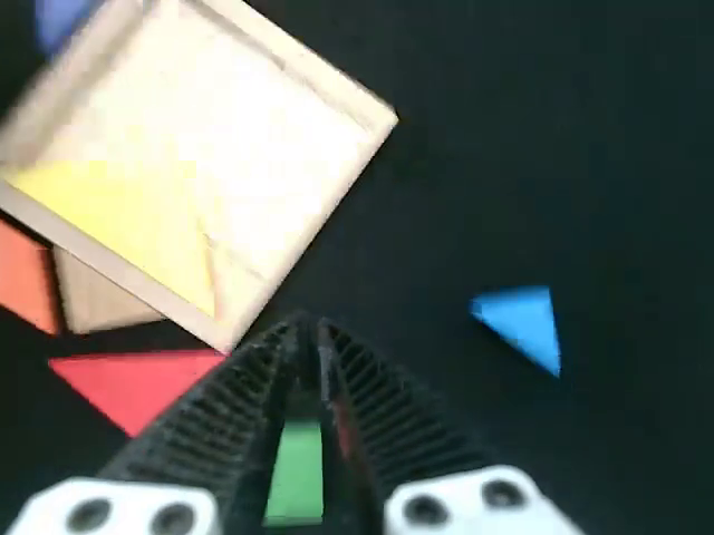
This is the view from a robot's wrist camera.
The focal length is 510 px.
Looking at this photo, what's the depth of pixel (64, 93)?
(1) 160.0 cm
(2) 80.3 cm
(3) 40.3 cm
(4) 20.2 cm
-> (4) 20.2 cm
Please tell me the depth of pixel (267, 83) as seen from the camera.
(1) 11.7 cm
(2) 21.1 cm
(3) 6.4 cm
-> (2) 21.1 cm
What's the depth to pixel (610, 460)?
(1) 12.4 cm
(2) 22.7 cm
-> (2) 22.7 cm
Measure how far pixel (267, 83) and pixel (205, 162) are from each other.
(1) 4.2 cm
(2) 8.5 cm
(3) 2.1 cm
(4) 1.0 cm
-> (1) 4.2 cm
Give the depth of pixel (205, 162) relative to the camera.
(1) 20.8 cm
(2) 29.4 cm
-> (1) 20.8 cm
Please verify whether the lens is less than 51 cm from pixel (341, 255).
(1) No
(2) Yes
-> (2) Yes
